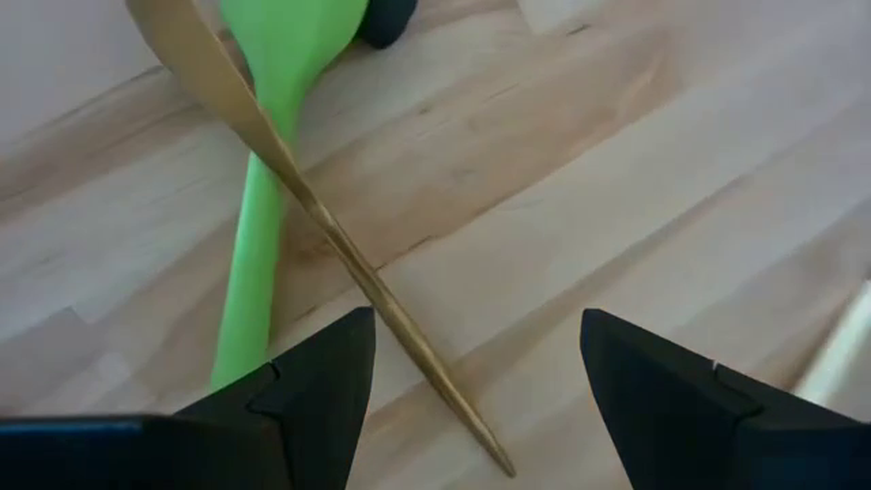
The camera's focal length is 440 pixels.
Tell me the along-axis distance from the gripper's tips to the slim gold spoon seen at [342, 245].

3.8cm

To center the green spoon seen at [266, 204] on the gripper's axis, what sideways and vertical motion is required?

6.0cm to the left; 2.4cm up

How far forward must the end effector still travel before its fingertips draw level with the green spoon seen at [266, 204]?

2.5cm

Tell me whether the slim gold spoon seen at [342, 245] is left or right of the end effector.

left

